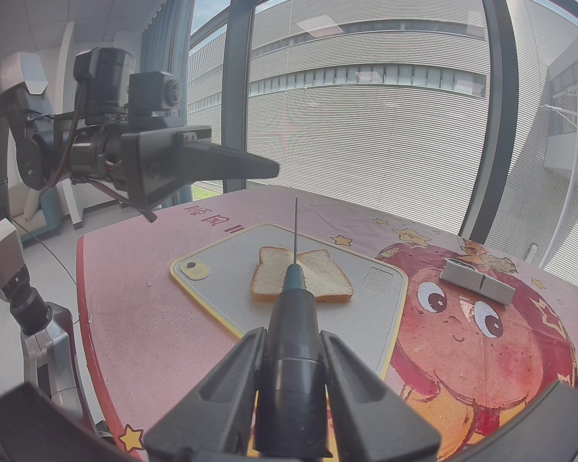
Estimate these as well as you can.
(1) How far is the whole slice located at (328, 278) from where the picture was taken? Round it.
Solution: ~20 cm.
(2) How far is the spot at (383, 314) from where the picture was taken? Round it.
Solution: ~17 cm.
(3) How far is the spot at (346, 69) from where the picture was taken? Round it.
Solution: ~73 cm.
